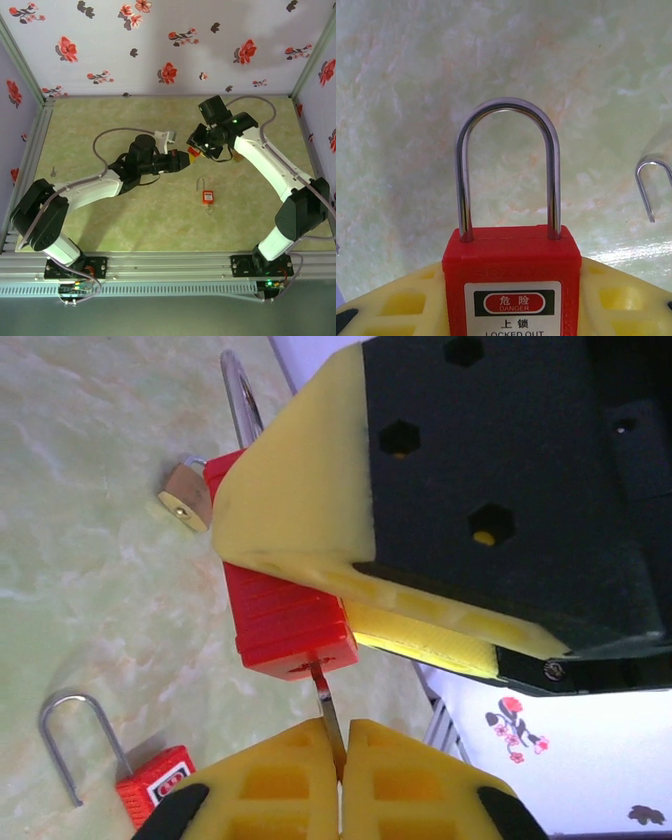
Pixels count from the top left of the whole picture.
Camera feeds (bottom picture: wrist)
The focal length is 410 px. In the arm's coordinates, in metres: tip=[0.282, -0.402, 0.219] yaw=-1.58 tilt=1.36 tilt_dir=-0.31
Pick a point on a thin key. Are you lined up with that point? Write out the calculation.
Thin key: pixel (330, 719)
Spot straight below the gripper: (340, 716)
Gap right in the picture ≈ -0.013 m
Gap up in the picture ≈ -0.006 m
Picture right, in the arm's axes = (cos(yaw), sin(yaw)) = (cos(-1.58), sin(-1.58)) = (-0.009, -1.000)
Picture up, in the arm's axes = (-sin(yaw), cos(yaw)) = (1.000, -0.009)
Move = gap right * picture right + gap up * picture up = -0.013 * (-0.009, -1.000) + (-0.006) * (1.000, -0.009) = (-0.006, 0.013) m
New position = tip + move = (0.282, -0.402) + (-0.006, 0.013) = (0.276, -0.389) m
Length of the move = sqrt((-0.006)^2 + 0.013^2) = 0.014 m
Lined up (within 0.02 m)? 0.014 < 0.02, so yes
